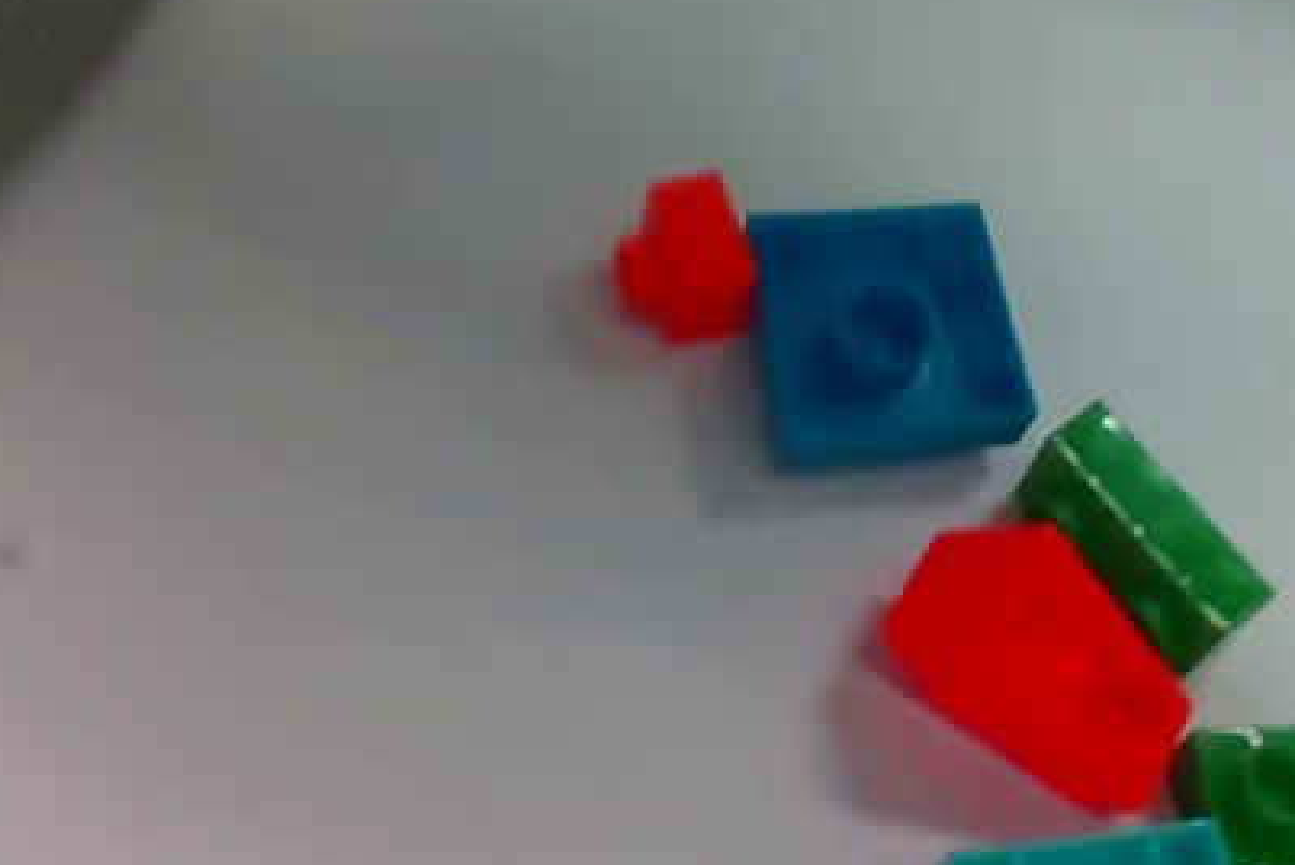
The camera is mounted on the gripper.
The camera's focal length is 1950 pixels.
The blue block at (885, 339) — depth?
approx. 245 mm
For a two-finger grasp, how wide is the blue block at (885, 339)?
approx. 33 mm
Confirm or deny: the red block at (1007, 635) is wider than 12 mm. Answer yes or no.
yes
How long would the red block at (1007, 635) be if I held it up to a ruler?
approx. 35 mm
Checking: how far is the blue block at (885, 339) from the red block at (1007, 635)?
approx. 43 mm
